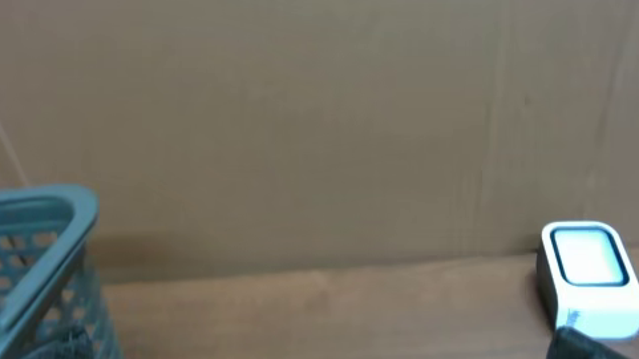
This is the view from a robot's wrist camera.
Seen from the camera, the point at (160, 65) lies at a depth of 0.54 m.
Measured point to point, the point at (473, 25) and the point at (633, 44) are 0.19 m apart.
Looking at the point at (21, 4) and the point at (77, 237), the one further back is the point at (21, 4).
